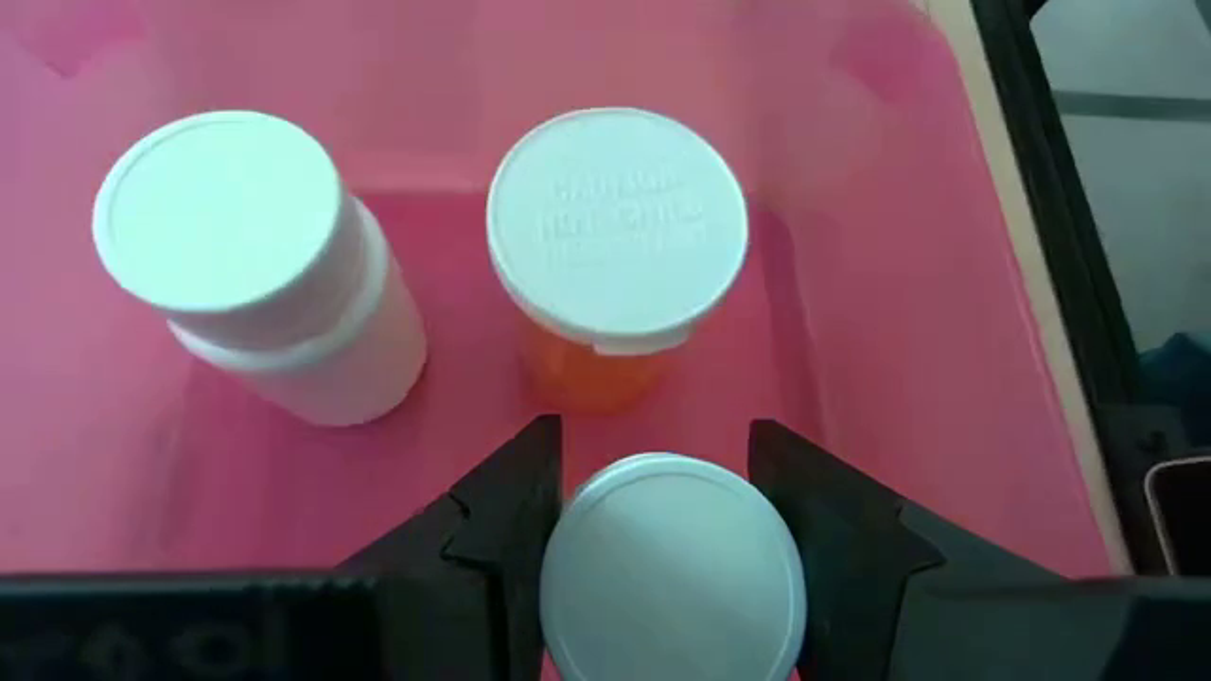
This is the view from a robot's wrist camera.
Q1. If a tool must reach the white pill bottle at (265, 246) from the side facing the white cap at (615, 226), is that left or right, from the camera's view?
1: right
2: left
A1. 1

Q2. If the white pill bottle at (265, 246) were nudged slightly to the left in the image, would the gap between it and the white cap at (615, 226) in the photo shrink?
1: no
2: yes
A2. 1

